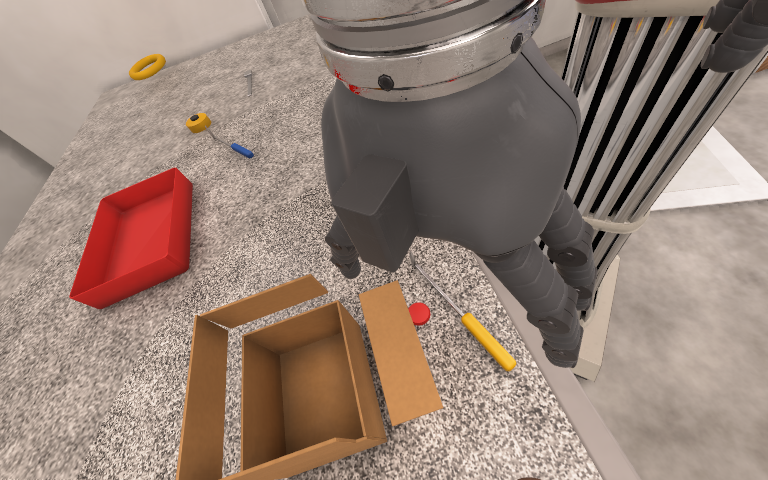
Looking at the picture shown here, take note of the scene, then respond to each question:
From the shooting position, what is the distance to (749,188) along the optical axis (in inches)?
55.02

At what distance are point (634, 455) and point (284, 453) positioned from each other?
1206 millimetres

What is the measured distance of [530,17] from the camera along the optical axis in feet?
0.216

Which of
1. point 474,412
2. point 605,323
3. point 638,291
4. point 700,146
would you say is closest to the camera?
point 474,412

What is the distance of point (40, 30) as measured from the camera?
3.931ft

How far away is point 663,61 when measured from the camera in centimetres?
43.8

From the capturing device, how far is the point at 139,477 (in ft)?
1.381

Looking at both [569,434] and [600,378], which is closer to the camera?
[569,434]

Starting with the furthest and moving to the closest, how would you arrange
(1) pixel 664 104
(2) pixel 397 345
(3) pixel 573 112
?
(1) pixel 664 104 > (2) pixel 397 345 > (3) pixel 573 112

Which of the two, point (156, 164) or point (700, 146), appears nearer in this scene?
point (156, 164)

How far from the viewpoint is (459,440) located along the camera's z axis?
0.366 metres

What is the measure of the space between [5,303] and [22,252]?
173 mm

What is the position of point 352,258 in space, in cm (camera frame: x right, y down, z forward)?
(-2.1, 1.2, 20.3)

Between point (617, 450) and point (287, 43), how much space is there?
150.8 centimetres

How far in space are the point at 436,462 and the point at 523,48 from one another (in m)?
0.421

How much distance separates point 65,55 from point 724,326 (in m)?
2.851

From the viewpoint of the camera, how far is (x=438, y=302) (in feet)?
1.541

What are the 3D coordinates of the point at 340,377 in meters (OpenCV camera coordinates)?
(-0.063, 0.198, 0.435)

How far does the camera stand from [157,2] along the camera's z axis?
1.229 metres

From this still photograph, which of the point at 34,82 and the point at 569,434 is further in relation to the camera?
the point at 34,82

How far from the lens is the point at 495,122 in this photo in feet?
0.254

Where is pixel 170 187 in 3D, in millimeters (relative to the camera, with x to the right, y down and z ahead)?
(-556, -137, 787)

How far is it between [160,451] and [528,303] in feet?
1.853
